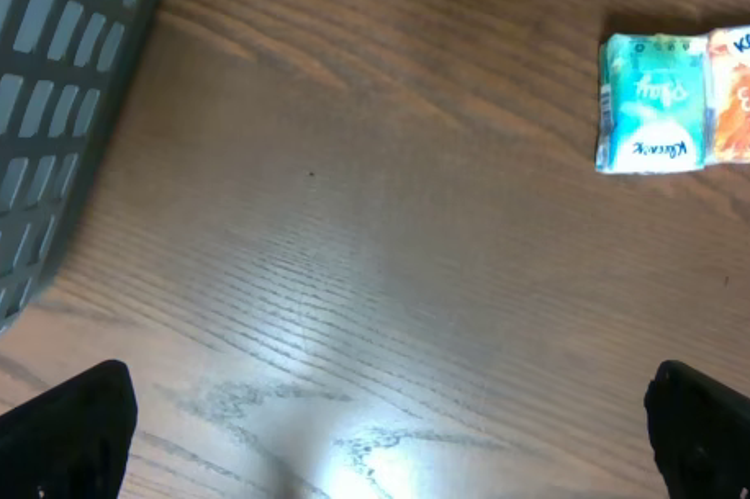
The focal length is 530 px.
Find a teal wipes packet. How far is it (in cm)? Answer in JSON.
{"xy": [655, 115], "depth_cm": 28.3}
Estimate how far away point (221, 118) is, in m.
0.325
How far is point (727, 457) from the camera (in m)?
0.074
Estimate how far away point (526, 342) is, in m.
0.330
